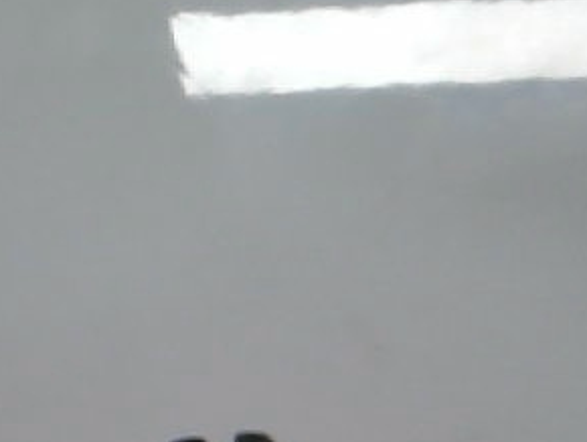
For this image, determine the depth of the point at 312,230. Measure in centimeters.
About 29.0 cm.
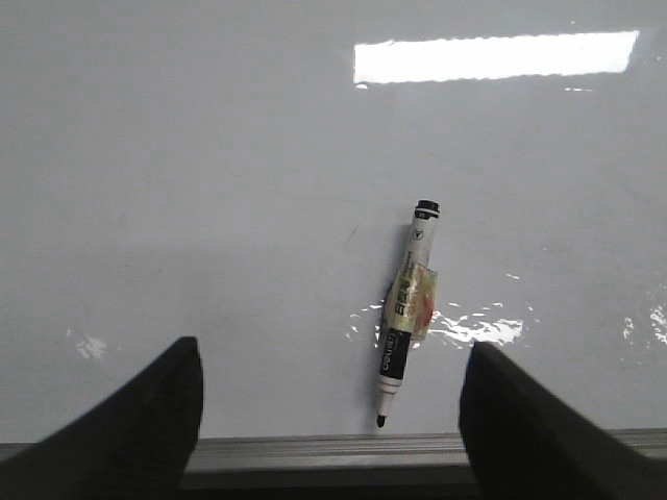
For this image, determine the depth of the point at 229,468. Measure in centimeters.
About 31.0 cm.
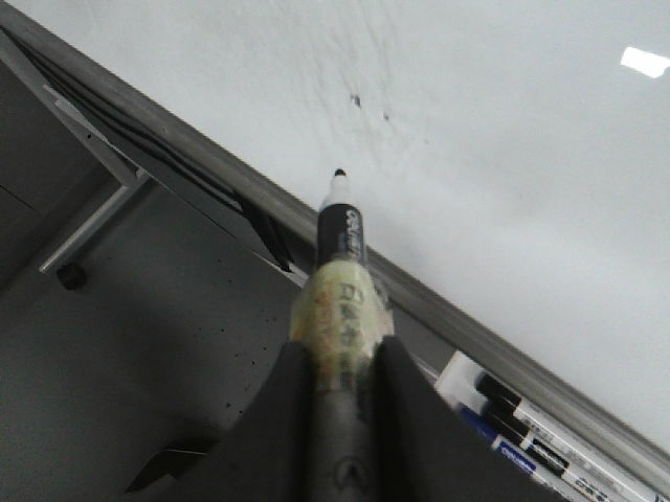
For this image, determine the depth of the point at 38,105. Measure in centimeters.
About 108.5 cm.
